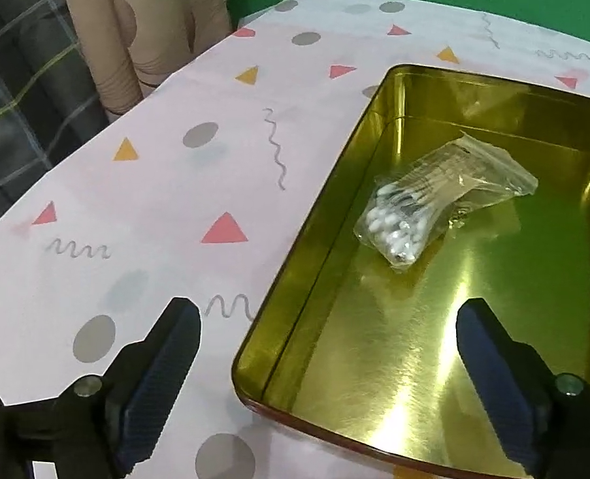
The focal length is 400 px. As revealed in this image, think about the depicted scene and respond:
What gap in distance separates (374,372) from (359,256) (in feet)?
0.222

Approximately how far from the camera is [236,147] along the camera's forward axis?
29.9cm

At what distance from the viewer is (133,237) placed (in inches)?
10.24

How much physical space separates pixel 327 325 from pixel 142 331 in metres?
0.104

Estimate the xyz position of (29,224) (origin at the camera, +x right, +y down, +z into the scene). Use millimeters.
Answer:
(-226, -6, 289)

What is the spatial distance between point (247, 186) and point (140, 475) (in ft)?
0.631

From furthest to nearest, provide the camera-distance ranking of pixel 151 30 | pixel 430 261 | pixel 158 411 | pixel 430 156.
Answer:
pixel 151 30, pixel 430 156, pixel 430 261, pixel 158 411

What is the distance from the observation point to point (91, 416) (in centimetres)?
6.8

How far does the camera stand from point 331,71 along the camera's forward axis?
0.344 metres

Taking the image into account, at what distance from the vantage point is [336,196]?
8.25 inches

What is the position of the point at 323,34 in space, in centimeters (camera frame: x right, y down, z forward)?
(2.9, -22.1, 39.5)

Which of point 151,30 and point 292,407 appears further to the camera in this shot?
point 151,30

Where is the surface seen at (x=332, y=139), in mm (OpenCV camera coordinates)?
(27, -72, 284)

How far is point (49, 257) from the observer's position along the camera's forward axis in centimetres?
26.3

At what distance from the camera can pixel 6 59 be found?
1.574 ft

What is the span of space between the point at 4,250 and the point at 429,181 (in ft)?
1.066

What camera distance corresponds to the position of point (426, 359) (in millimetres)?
182

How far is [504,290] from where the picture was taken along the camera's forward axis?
0.194 metres

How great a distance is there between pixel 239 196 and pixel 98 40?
12.84 inches

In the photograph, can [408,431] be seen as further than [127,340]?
No

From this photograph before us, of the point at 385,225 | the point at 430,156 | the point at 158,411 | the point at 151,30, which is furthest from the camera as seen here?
the point at 151,30

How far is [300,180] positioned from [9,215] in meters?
0.268
